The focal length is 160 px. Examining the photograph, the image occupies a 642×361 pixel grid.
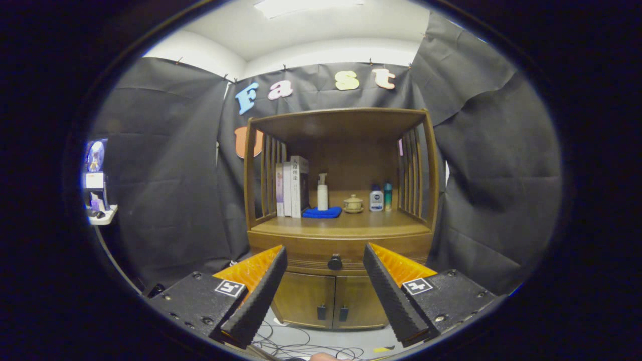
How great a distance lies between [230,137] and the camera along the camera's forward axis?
108.0 cm

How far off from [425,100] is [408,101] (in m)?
0.152

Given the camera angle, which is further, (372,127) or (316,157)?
(316,157)

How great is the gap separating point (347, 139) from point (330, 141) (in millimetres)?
81

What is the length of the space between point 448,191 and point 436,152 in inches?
29.33

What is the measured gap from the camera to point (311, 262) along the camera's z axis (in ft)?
1.326

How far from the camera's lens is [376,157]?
28.37 inches

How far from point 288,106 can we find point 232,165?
0.671 metres

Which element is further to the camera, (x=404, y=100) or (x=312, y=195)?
(x=404, y=100)

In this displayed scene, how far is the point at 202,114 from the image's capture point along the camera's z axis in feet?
2.940

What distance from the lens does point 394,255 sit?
110 mm

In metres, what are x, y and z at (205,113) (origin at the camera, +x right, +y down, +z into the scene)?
(-0.998, -0.675, 0.927)

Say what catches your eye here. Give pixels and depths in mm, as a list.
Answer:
- slim teal bottle (387, 195): 697 mm
- folded blue cloth (317, 213): 613 mm
- small beige lidded pot (352, 204): 664 mm
- dark round knob (334, 262): 353 mm
- brown wooden cabinet (341, 235): 410 mm

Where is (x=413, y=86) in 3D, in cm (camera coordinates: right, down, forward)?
(71.8, -91.4, 93.0)

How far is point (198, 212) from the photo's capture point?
0.888 metres

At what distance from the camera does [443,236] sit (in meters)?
0.805

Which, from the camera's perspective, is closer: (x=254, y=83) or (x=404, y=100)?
(x=404, y=100)

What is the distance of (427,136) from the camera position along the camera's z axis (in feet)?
1.274
